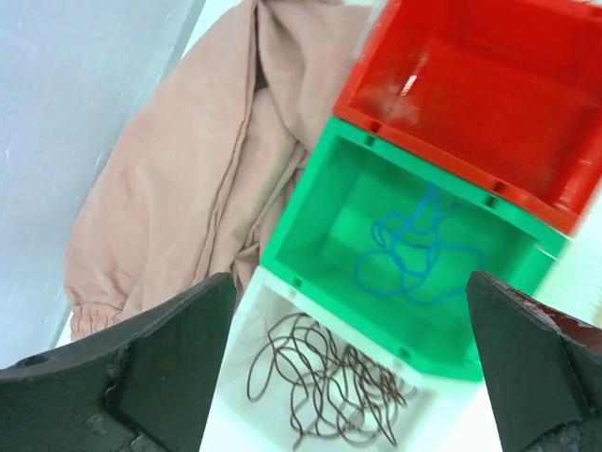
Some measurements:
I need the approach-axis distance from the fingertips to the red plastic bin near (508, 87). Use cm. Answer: ~20.4 centimetres
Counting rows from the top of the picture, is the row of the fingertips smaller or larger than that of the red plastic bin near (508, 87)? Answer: larger
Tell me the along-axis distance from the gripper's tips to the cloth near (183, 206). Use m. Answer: ~0.154 metres
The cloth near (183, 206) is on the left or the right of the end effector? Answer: left
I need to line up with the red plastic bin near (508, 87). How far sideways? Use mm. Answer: right 123 millimetres
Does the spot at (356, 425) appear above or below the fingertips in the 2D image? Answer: below
